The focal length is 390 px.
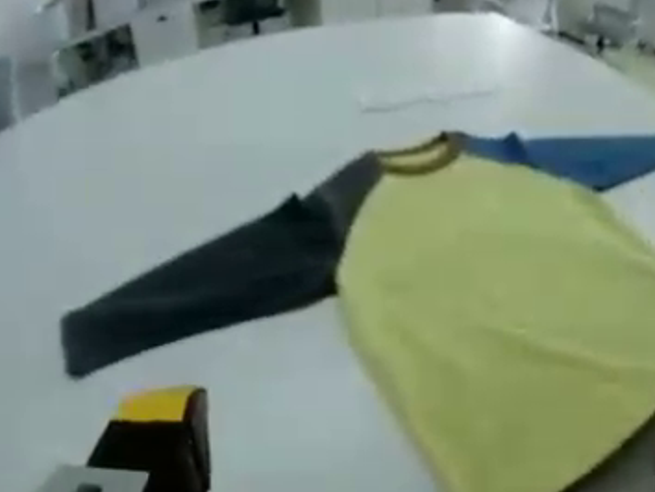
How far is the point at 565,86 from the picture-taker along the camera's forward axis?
672 mm

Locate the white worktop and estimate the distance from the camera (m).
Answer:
[193, 145], 0.598 m

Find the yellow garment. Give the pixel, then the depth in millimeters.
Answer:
(515,300), 331 millimeters

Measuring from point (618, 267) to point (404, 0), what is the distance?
8.160 feet

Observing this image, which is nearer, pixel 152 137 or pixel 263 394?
pixel 263 394

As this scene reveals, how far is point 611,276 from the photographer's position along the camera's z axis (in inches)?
12.88

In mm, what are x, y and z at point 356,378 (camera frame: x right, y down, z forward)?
(19, 106, 304)

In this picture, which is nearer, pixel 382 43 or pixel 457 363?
pixel 457 363

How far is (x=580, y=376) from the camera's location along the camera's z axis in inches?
10.44

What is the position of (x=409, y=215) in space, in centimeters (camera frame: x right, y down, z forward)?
(9.1, -3.4, 42.6)

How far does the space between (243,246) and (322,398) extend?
188 mm

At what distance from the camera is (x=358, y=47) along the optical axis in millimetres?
868

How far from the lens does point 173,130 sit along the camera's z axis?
2.126ft

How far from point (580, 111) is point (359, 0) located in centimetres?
204.3

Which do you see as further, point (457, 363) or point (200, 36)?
point (200, 36)

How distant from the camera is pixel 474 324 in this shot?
32.0 cm

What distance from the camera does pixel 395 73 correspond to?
0.73 m

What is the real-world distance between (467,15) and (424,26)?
10.38 inches

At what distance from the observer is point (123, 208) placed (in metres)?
0.50
